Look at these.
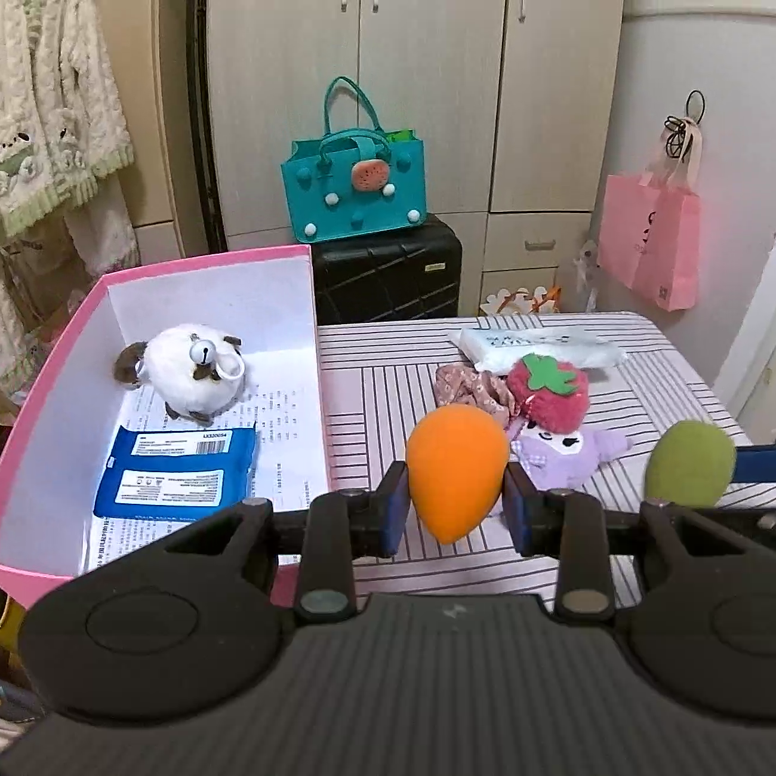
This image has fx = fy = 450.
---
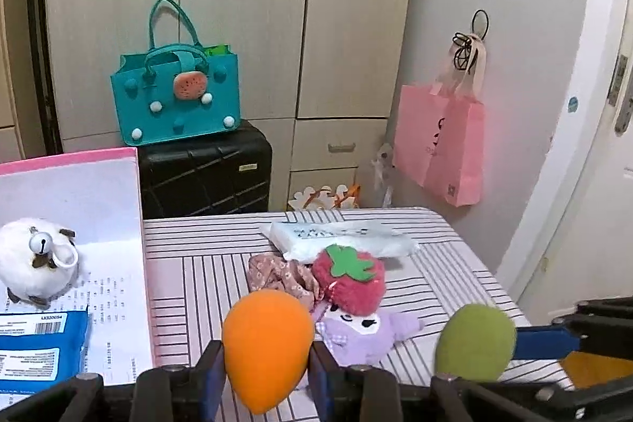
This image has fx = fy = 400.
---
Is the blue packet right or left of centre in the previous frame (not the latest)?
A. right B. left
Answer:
B. left
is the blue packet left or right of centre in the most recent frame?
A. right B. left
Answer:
B. left
